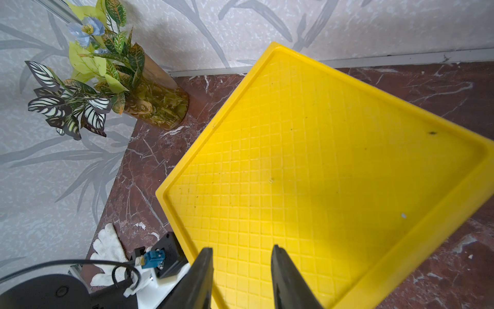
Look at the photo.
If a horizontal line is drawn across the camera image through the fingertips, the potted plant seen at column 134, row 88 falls above it.
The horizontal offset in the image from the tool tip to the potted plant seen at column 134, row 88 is 25.4 cm left.
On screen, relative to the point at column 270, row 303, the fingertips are higher.
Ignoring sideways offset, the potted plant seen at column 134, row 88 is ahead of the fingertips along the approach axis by 36.6 cm.
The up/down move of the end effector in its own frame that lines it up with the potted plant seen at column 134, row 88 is 3.8 cm up.
